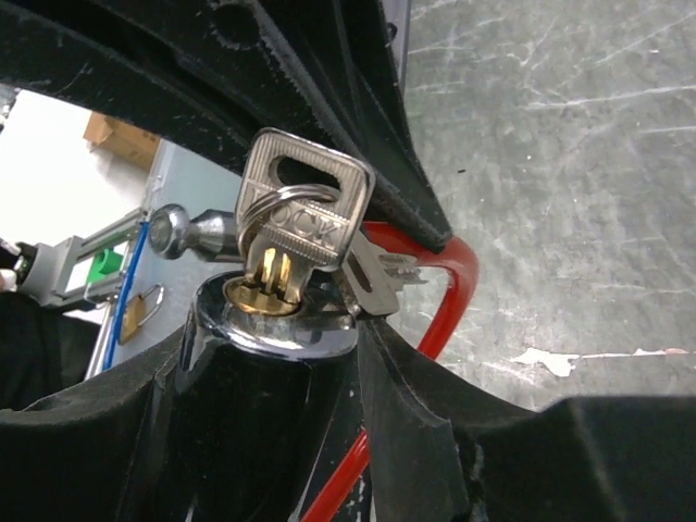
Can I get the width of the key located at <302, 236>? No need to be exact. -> 3 cm
